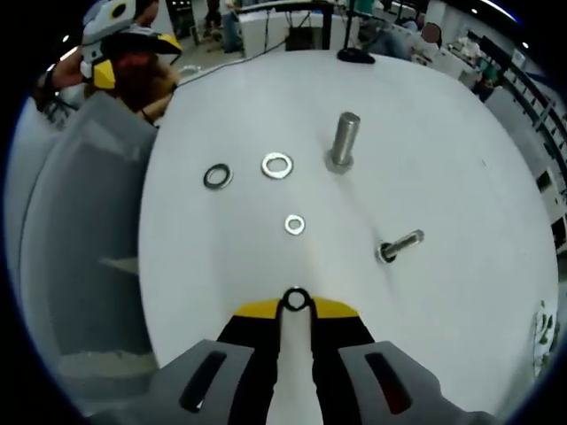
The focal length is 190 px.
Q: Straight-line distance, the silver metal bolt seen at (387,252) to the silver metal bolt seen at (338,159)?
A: around 10.2cm
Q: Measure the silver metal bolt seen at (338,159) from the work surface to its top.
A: around 6.5cm
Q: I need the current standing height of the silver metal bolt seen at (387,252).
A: around 5.8cm
